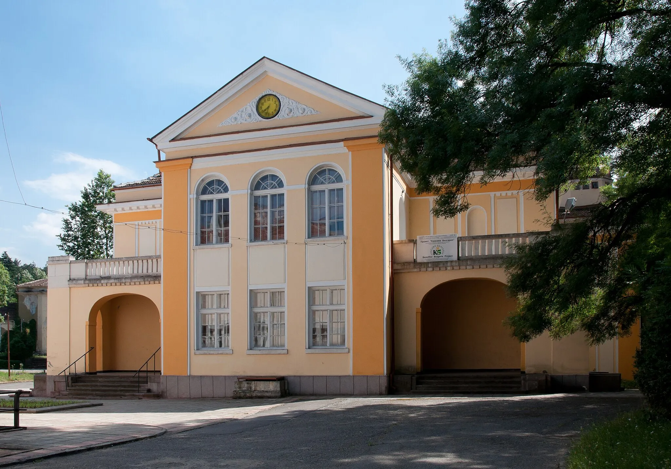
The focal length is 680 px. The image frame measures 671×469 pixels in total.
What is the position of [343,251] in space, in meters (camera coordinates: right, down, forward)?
(0.25, 0.51, 20.38)

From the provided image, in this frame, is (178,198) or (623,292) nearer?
(623,292)

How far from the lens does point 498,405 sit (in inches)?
594

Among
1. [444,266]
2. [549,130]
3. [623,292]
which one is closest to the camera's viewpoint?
[549,130]

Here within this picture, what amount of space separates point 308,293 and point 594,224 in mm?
9295

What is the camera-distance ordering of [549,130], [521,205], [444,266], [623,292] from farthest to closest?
[521,205]
[444,266]
[623,292]
[549,130]

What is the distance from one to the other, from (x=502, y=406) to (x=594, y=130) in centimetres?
673

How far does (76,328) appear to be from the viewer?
79.8ft

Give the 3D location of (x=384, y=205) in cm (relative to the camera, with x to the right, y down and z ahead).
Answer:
(145, -86, 2019)

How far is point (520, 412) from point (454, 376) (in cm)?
610

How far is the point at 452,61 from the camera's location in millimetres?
14453

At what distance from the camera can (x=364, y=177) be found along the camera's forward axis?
20312 mm

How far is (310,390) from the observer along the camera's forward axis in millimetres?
20203

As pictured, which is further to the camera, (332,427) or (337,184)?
(337,184)

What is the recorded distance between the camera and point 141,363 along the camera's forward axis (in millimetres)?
25906

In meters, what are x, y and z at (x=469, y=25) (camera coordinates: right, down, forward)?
(2.80, -4.38, 14.28)

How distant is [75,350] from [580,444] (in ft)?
64.1

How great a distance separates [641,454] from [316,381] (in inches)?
519

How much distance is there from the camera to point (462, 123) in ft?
43.2

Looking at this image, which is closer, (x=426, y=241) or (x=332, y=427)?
(x=332, y=427)

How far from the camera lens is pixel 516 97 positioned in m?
12.7

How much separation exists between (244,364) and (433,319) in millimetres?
6781

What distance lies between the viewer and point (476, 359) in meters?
23.0
